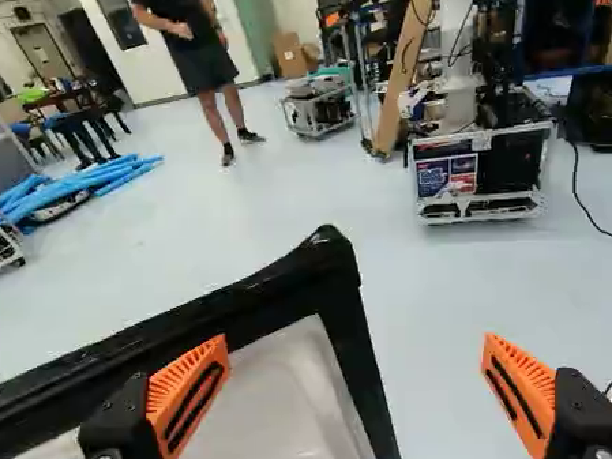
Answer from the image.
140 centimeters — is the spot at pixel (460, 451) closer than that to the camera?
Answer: Yep.
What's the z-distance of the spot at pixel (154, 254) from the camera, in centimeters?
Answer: The camera is 213.4 centimeters from the spot at pixel (154, 254).
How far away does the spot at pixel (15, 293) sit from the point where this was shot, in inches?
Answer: About 86.3 inches from the camera.
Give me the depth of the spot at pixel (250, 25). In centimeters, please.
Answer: That's 681.3 centimeters.
